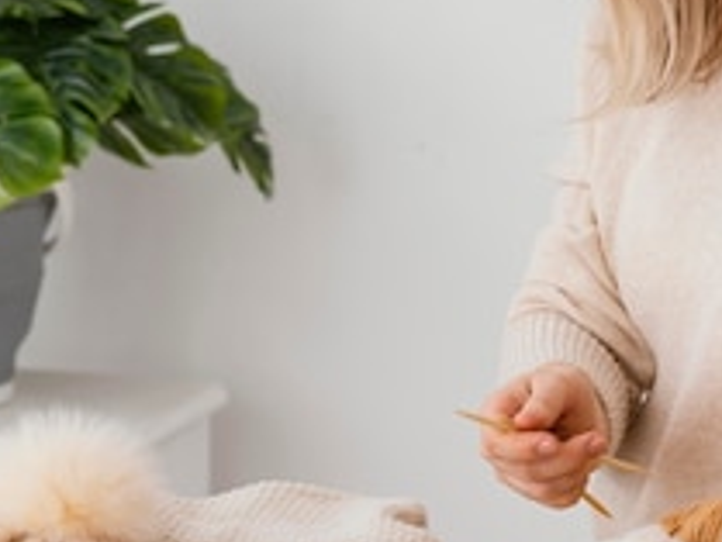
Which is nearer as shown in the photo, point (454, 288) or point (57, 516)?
point (57, 516)

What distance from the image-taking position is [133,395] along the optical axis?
8.91 feet

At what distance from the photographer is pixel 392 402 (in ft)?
9.18

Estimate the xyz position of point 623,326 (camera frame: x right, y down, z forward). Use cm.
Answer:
(16, 3, 171)

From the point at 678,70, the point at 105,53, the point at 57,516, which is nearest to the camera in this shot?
the point at 57,516

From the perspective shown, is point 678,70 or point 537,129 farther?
point 537,129

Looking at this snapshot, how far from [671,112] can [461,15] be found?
1049 mm

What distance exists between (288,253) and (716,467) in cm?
117

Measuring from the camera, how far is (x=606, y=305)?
1.71m

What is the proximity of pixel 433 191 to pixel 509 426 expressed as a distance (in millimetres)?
1300

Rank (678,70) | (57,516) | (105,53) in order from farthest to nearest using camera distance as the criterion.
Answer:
1. (105,53)
2. (678,70)
3. (57,516)

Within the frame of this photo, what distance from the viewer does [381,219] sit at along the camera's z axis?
2.78 meters

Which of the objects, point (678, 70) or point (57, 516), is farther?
point (678, 70)

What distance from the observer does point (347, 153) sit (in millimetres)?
2775

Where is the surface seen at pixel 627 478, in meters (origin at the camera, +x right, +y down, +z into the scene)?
(0.16, 0.13, 1.74)

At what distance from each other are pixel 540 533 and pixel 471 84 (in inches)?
17.5

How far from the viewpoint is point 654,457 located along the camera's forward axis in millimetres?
1700

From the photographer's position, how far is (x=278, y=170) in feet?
9.18

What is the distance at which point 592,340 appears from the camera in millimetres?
1679

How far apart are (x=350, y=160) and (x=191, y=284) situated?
21 cm

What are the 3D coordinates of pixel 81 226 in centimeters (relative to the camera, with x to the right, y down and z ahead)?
(-29, -5, 286)

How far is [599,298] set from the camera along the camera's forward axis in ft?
5.61

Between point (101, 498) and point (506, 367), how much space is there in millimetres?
380
